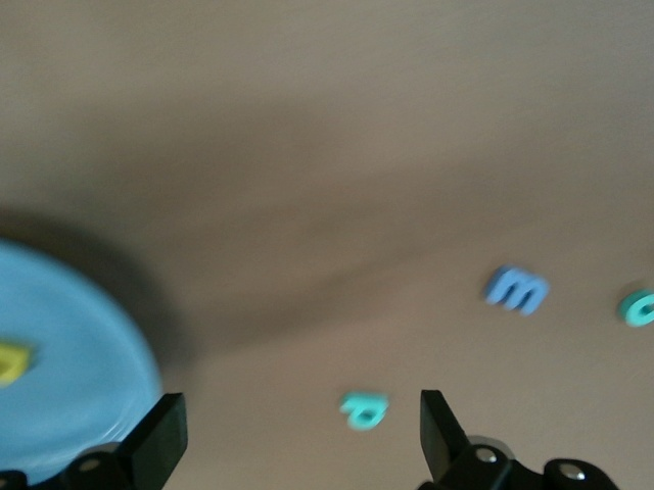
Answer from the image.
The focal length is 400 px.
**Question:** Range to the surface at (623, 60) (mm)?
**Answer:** In camera coordinates, the surface at (623, 60) has a depth of 203 millimetres.

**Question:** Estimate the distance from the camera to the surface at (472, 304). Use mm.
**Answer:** The photo places the surface at (472, 304) at a depth of 259 millimetres.

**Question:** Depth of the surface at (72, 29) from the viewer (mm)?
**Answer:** The photo places the surface at (72, 29) at a depth of 172 millimetres.

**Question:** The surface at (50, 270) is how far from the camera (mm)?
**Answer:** Relative to the camera, the surface at (50, 270) sits at a depth of 208 millimetres.

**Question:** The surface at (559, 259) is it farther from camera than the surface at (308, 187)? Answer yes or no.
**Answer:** Yes

